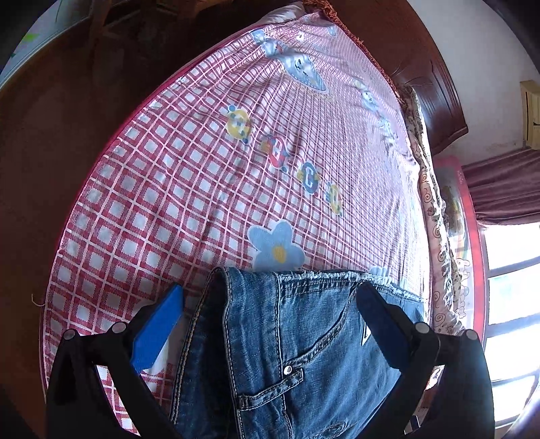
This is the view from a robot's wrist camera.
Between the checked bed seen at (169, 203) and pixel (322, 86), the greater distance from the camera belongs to pixel (322, 86).
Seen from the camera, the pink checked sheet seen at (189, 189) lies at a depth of twelve centimetres.
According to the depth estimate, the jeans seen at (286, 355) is twelve centimetres from the camera.
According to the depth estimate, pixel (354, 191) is twenty-seven centimetres from the camera.
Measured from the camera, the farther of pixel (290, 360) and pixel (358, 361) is pixel (358, 361).
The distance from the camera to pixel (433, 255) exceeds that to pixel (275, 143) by fifty-one centimetres.
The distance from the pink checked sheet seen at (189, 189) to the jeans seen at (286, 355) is twelve centimetres.
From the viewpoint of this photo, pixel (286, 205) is seventeen centimetres away.
